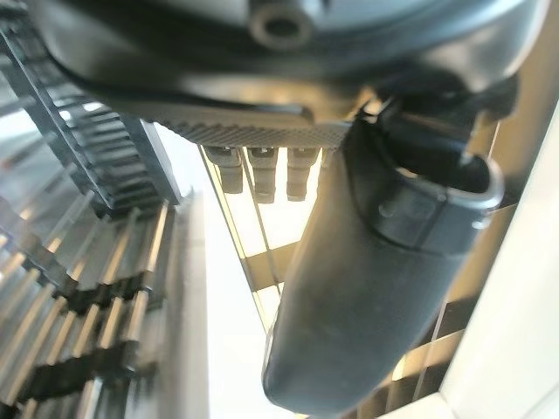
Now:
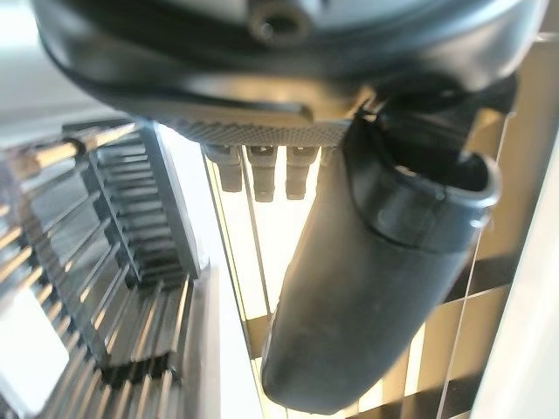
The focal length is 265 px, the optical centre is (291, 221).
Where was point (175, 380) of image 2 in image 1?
[156, 300]
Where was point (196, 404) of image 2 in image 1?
[180, 323]
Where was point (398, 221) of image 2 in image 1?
on the gripper
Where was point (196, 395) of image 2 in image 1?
[179, 314]
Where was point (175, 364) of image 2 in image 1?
[151, 284]
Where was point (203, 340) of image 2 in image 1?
[186, 261]
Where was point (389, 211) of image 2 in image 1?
on the gripper
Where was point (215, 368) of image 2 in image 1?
[200, 287]
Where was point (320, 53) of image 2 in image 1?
on the gripper
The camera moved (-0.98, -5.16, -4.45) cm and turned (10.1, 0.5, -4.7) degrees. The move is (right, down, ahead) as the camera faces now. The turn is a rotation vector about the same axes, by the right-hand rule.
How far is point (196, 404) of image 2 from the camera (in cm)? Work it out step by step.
Match in image 1: (180, 323)
Lens distortion: small
With the camera's turn undone = (180, 323) rotated by (-10.1, -0.5, 4.7) degrees = (157, 371)
Parallax in x = 157 − 196 = -39 px
Pixels from centre = 157 − 291 = -134 px
Depth = (focal length × move right − pixels from centre × move ahead) / parallax = (265 × (-0.98) − (-134) × (-4.45)) / (-39) = (-259.7 − 596.3) / (-39) = -856 / (-39) = 21.9 cm
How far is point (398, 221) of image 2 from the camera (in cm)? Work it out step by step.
Match in image 1: it moves with the camera, so can't triangulate
Estimated depth ≈ 5.6 cm
